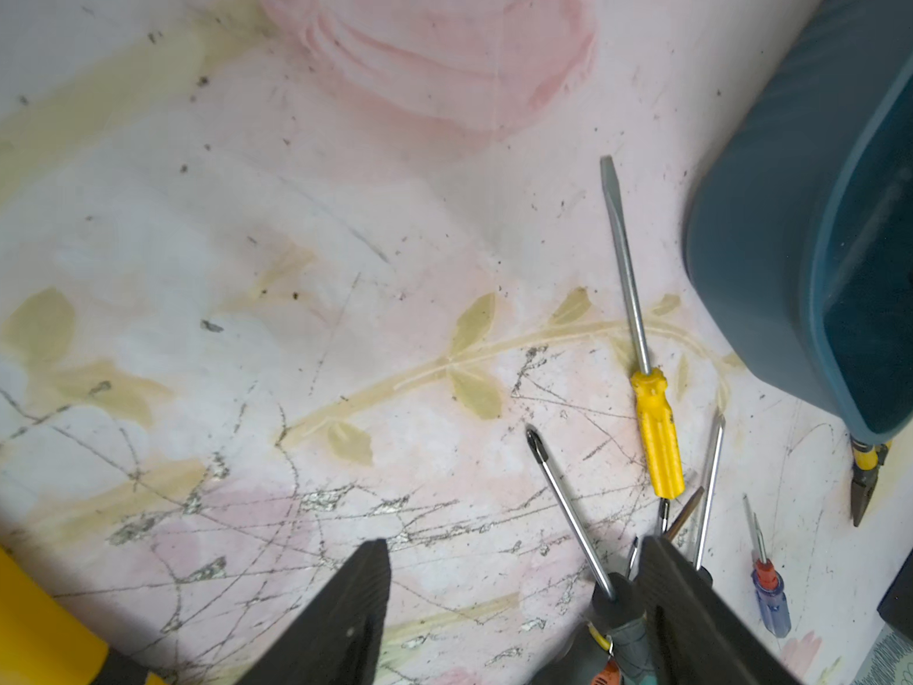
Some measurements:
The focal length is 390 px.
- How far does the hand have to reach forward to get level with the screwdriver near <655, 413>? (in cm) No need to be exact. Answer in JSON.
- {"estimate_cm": 9}
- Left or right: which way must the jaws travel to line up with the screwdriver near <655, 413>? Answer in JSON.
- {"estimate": "right"}
